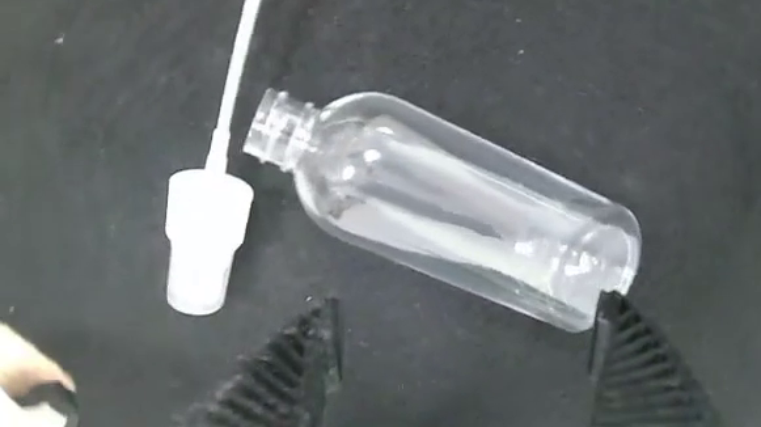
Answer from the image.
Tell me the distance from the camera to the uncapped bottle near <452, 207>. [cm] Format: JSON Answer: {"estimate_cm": 19.3}
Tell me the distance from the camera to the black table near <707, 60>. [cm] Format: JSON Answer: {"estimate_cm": 18.7}
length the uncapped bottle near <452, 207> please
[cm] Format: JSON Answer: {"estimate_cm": 14.0}
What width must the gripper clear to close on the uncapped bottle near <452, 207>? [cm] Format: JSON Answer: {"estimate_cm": 4.9}
